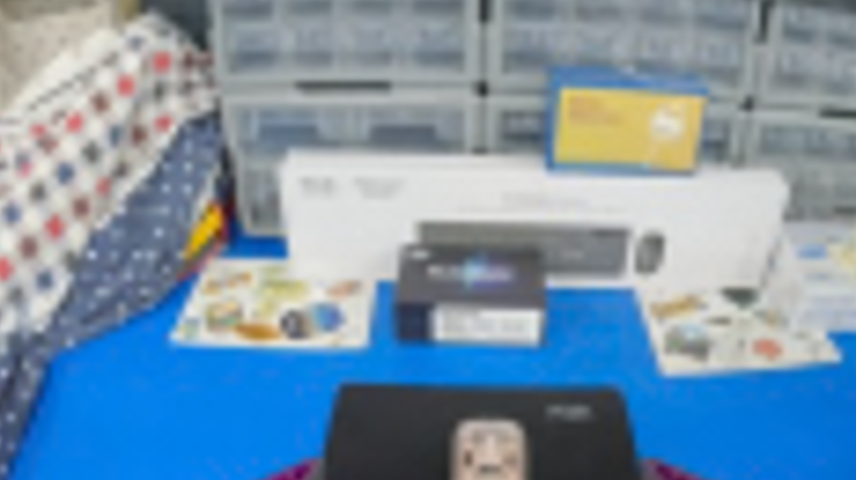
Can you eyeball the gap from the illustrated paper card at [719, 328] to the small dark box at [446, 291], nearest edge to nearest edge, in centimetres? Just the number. 11.8
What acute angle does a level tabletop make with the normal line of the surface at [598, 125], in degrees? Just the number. 0
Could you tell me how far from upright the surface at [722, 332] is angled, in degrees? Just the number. 90
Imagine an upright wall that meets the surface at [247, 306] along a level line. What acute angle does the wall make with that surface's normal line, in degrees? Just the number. 1
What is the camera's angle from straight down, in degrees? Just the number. 56
